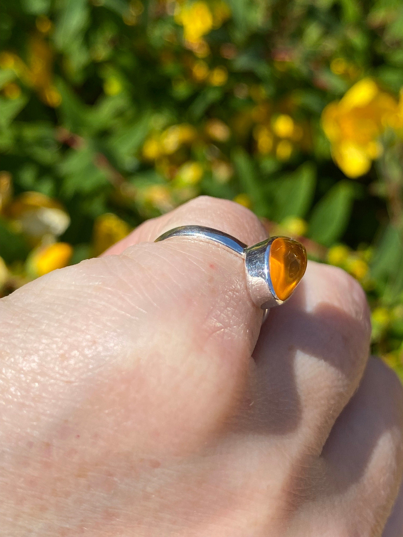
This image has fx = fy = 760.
Query: I'd like the distance from the camera to the ring at (260, 262). Give it in centimeters.
Result: 12.5 centimeters
Query: Calculate the distance from the orange gemstone at (286, 265) to the ring at (260, 262). Give it in centimeters.
Result: 0.5 centimeters
Query: Which object has the greater depth, pixel (358, 404) or the orange gemstone at (286, 265)?
Result: Pixel (358, 404)
Query: does pixel (328, 460) exceed 7.9 centimeters in distance from the camera
Write 1 for yes and 0 for no.
Result: 1
Query: Which has more distance from the camera: pixel (240, 324) or pixel (393, 415)?
Result: Pixel (393, 415)
Query: What's the length of the vector from pixel (358, 404) to pixel (328, 460), in centimeters?
Result: 1.9 centimeters
Query: How distant is pixel (393, 415) from pixel (240, 324), in centimeters?
Result: 5.0 centimeters
